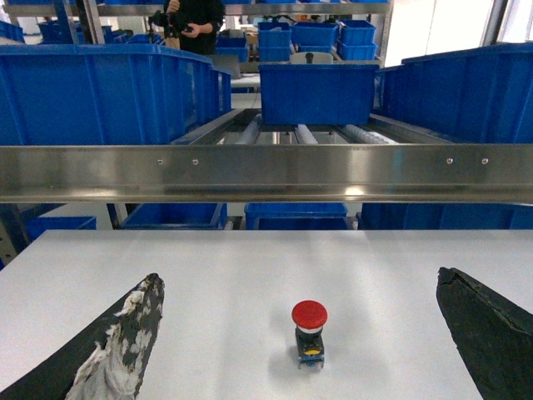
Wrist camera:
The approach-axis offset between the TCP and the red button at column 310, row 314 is 179 millimeters.
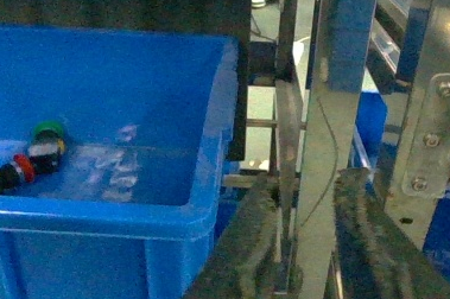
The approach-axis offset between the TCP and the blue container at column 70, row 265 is 127 millimeters.
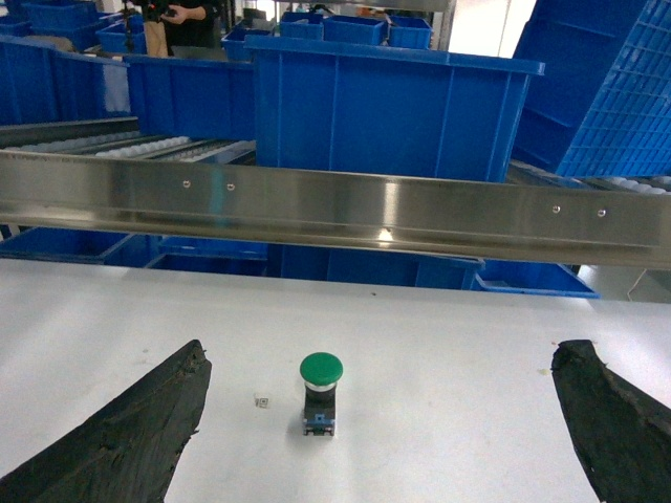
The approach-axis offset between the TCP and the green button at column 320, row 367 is 198 millimeters.
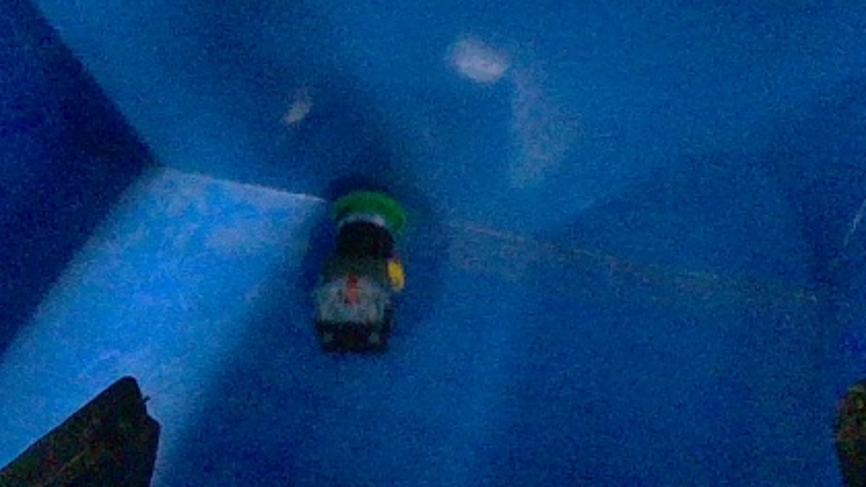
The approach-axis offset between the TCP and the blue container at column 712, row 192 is 252 millimeters.
